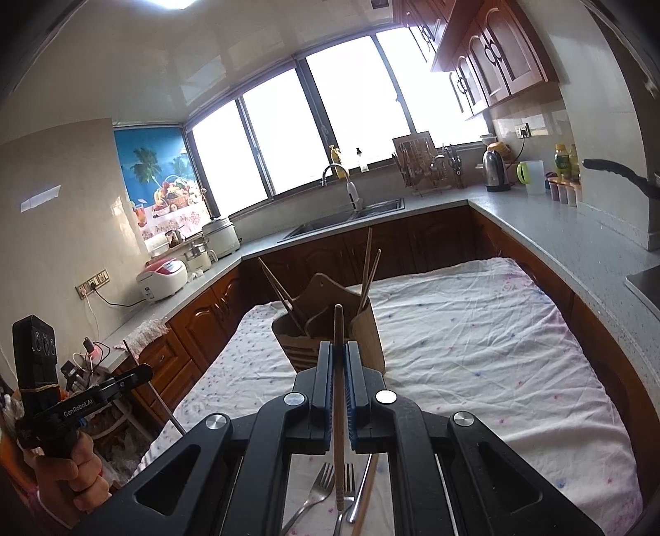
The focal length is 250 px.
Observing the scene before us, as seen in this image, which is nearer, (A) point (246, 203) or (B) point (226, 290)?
(B) point (226, 290)

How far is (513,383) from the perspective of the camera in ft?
0.901

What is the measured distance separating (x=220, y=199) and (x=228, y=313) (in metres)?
1.428

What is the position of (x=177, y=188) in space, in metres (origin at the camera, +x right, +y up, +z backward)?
(-1.438, 0.859, -1.873)

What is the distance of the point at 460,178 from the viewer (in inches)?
55.05

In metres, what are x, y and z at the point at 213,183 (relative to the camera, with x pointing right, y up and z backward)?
(-1.230, 0.997, -2.213)

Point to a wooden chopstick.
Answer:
(338, 325)

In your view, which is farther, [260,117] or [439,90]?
[260,117]

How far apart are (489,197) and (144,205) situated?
232.6 cm

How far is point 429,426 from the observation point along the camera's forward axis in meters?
0.063

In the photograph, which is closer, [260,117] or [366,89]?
[366,89]

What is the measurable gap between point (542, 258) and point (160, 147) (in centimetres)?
268.1

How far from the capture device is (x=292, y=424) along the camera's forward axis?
0.069 meters

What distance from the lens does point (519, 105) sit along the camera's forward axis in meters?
0.793

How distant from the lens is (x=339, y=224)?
1450mm

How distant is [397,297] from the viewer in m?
0.601

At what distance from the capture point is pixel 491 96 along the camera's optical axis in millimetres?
811

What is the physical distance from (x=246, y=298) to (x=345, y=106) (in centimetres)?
164.5
